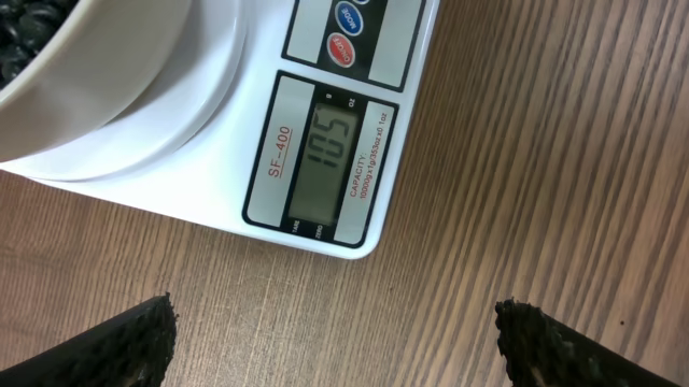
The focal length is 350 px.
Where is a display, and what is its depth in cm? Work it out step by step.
Position in the image: (334, 122)
Endpoints: (310, 221), (337, 108)
Size in the image = sqrt((337 - 310)^2 + (221 - 108)^2) = 116 px
Physical size ≈ 5.1 cm
Depth = focal length * physical size / size in the image = 350 * 5.1 / 116 = 15.4 cm
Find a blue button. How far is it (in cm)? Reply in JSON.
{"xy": [348, 15], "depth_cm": 15.2}
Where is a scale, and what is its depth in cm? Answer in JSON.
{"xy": [252, 148], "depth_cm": 15.0}
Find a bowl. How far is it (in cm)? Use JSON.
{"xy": [99, 62], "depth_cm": 8.0}
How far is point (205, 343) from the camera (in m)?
0.18
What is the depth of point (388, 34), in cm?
15.4
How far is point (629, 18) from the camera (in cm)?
17.0
